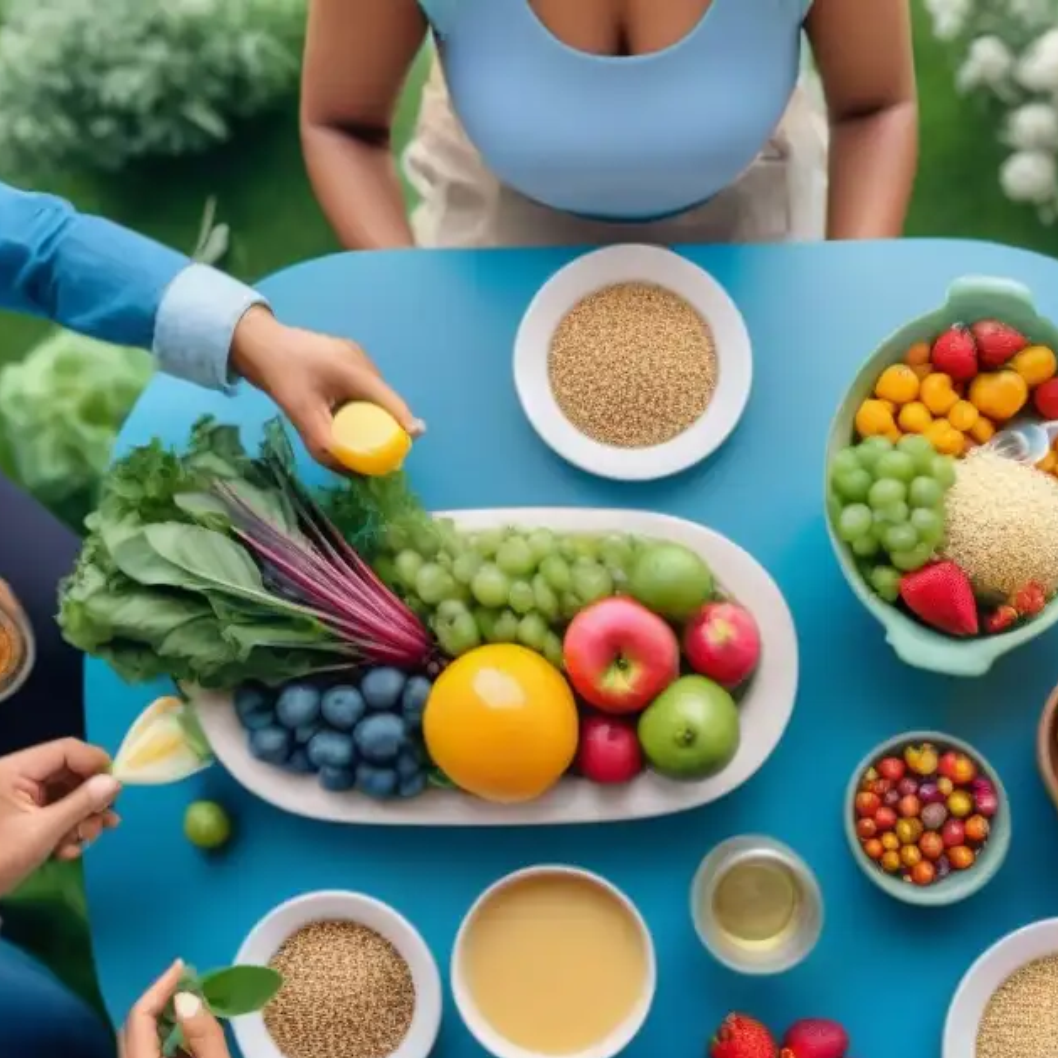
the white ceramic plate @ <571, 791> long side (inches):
13.9
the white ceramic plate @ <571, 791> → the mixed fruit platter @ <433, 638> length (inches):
5.1
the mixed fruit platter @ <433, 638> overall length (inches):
17.5
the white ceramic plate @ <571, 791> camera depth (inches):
45.2
